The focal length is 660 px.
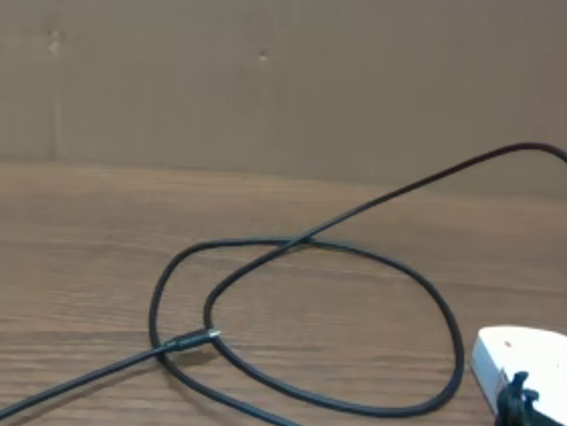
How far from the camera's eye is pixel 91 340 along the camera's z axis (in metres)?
0.387

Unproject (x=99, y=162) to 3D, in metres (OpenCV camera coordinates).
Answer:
(-0.180, -0.049, 0.623)

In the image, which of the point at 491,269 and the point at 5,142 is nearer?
the point at 491,269

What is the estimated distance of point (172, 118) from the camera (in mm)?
611

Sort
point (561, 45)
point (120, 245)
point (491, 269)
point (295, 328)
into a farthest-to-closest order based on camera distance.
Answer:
point (561, 45), point (491, 269), point (120, 245), point (295, 328)

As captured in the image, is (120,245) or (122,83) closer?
(120,245)

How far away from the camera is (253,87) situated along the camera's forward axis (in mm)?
604

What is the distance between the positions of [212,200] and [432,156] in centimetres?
21.5

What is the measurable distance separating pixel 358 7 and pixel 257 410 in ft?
1.219

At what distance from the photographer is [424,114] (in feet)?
2.051

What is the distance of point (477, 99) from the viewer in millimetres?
623

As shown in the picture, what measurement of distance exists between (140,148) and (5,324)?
271mm

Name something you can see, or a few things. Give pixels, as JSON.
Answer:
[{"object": "cable", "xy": [541, 148]}]

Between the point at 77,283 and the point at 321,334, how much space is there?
0.548 feet

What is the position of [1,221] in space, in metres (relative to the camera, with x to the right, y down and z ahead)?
(-0.227, 0.007, 0.499)

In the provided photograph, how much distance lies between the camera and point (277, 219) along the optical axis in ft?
1.827

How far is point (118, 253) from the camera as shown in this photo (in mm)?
480

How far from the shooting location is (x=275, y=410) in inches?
14.08
